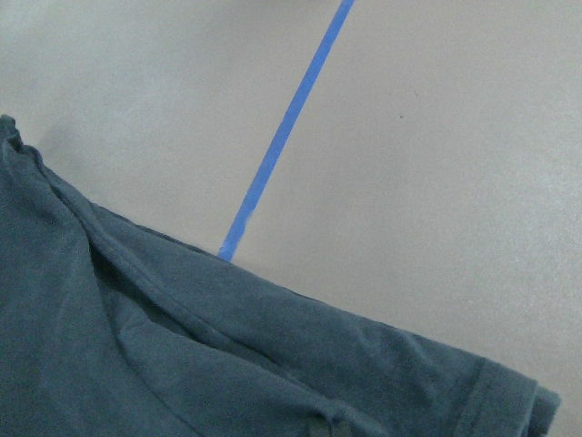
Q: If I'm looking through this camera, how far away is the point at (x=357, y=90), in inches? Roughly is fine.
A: 12 inches.
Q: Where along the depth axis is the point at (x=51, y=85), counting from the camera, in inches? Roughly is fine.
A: 14 inches.
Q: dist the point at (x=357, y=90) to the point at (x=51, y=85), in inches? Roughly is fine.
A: 10 inches.
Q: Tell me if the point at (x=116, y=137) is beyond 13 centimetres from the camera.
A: Yep.
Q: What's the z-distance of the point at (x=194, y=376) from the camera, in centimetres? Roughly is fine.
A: 20 centimetres.
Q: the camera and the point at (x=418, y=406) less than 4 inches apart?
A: Nope.
